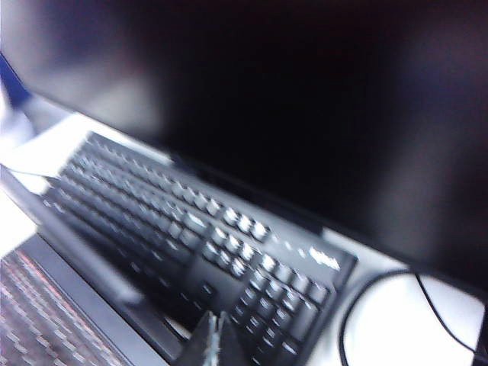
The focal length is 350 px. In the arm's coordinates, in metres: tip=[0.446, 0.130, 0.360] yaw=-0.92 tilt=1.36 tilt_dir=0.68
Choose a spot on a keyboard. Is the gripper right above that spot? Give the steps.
Keyboard: pixel (191, 244)
Where the gripper would land: below the picture
Error right in the picture ≈ -0.085 m
Error up in the picture ≈ 0.195 m
Picture right, in the arm's axes = (cos(yaw), sin(yaw)) = (cos(-0.92), sin(-0.92)) = (0.606, -0.796)
Picture up, in the arm's axes = (-sin(yaw), cos(yaw)) = (0.796, 0.606)
Move = error right × picture right + error up × picture up = -0.085 × (0.606, -0.796) + 0.195 × (0.796, 0.606) = (0.104, 0.186) m
Goal = tip + move = (0.446, 0.130) + (0.104, 0.186) = (0.550, 0.316) m
Distance to move = √(0.104² + 0.186²) = 0.213 m
Lined up (within 0.02 m)? 0.213 ≥ 0.02, so no
